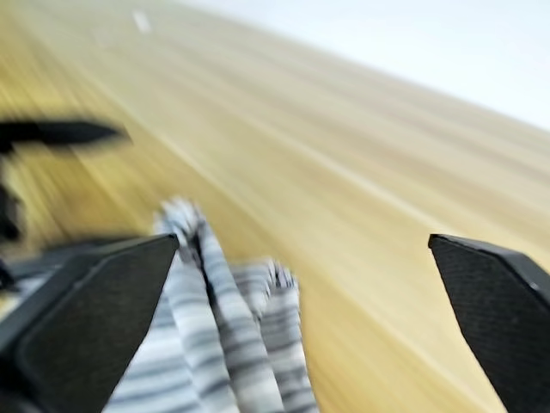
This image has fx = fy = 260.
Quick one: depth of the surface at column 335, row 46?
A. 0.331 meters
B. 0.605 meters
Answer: B
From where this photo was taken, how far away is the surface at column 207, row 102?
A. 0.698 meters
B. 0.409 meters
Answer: B
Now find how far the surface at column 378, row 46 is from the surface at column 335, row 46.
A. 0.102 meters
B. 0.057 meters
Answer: A
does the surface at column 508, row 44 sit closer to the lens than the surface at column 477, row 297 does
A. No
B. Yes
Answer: A
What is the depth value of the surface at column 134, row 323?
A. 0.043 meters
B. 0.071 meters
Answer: B
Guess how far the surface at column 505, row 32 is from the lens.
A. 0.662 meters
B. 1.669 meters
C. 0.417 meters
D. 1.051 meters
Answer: C
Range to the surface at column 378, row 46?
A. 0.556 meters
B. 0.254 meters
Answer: A
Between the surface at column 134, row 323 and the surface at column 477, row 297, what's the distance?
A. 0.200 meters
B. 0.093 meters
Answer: B
